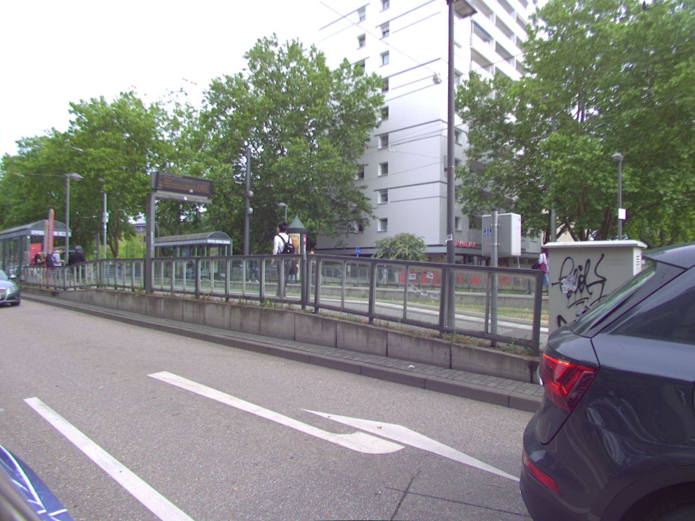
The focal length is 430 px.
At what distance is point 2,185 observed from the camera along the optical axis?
72.0 meters

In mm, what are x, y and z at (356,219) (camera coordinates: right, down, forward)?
(921, -3703, 39862)

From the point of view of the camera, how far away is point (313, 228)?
3672cm

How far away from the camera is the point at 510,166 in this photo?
3248 cm

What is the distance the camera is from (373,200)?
4437 cm

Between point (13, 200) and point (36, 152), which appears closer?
point (36, 152)

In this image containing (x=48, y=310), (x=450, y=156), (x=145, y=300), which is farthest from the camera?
(x=48, y=310)

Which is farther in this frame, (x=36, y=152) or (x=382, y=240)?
(x=36, y=152)

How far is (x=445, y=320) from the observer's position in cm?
650

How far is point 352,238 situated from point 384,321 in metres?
40.3

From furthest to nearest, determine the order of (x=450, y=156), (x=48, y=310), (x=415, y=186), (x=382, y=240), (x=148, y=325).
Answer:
(x=415, y=186) > (x=382, y=240) > (x=48, y=310) > (x=148, y=325) > (x=450, y=156)

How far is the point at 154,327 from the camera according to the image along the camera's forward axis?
32.5 ft

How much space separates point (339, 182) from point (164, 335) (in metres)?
30.1

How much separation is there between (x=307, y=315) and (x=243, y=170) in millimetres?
40287

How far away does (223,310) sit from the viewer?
28.7ft

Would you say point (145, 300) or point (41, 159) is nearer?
point (145, 300)

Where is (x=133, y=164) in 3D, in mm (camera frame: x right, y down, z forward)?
(-20984, -9131, 43517)

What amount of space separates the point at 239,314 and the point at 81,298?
31.4ft

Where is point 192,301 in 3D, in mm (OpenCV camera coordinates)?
(-3391, 875, 9699)

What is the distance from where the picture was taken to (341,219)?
39.8m

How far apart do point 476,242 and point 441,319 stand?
126 ft

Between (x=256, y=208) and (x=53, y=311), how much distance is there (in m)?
26.2

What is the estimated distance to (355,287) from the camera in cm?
2160
